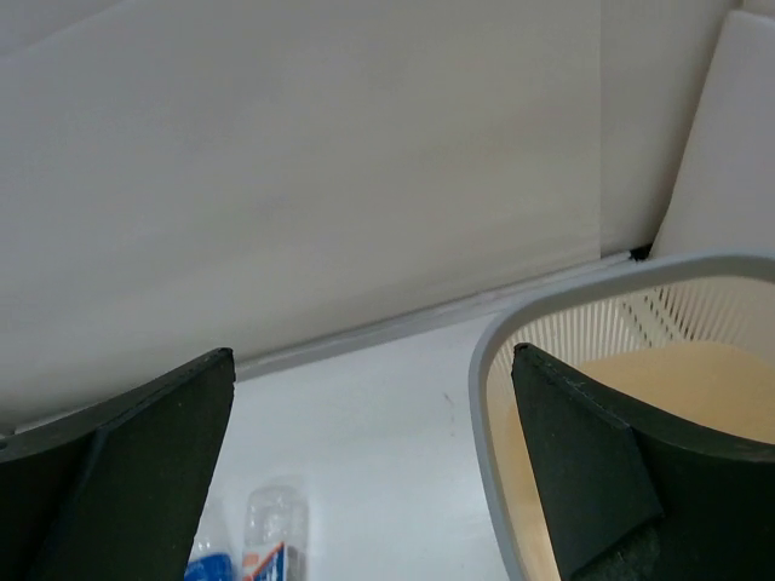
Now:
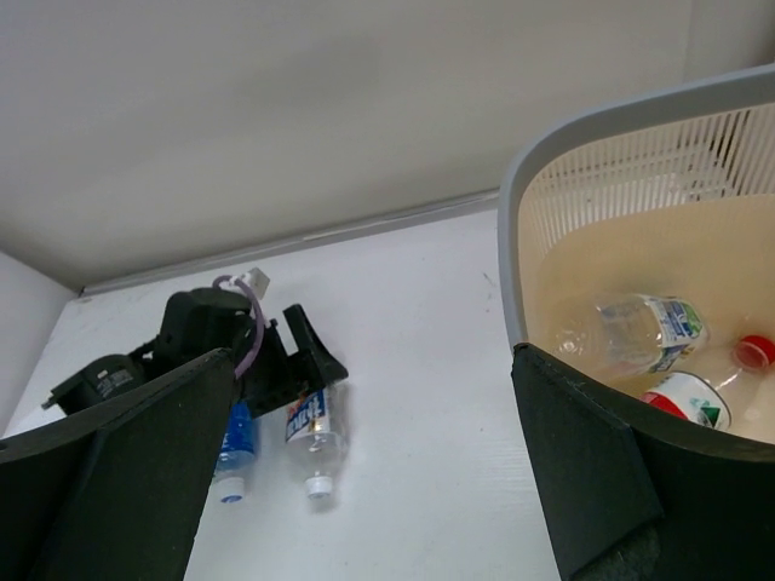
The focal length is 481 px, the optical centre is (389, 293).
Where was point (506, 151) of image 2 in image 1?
[454, 271]
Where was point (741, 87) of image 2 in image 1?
[671, 268]
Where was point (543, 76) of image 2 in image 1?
[483, 209]
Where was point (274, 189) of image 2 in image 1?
[227, 319]
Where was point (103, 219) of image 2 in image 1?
[39, 360]
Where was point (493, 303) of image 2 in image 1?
[459, 425]
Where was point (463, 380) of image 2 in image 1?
[439, 512]
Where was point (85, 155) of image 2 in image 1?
[21, 301]
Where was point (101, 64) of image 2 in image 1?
[43, 220]
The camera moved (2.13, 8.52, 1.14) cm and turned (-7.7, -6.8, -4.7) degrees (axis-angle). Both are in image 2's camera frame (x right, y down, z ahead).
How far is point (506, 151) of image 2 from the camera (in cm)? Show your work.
In image 1: (454, 271)
Lens distortion: small
Corrected for the turn = (454, 271) rotated by (7.7, 6.8, 4.7) degrees = (519, 212)
Parallax in y = 212 - 151 = 61 px
Pixels from centre = 212 - 293 = -81 px
Depth = (focal length * move down - pixels from centre * move ahead) / parallax = (481 * 8.52 - (-81) * 1.14) / 61 = (4098.12 - (-92.34)) / 61 = 4190.46 / 61 = 68.7 cm
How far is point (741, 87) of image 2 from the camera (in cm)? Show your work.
In image 1: (671, 268)
Lens distortion: small
Corrected for the turn = (671, 268) rotated by (7.7, 6.8, 4.7) degrees = (763, 226)
Parallax in y = 226 - 87 = 139 px
Pixels from centre = 226 - 293 = -67 px
Depth = (focal length * move down - pixels from centre * move ahead) / parallax = (481 * 8.52 - (-67) * 1.14) / 139 = (4098.12 - (-76.38)) / 139 = 4174.5 / 139 = 30.0 cm
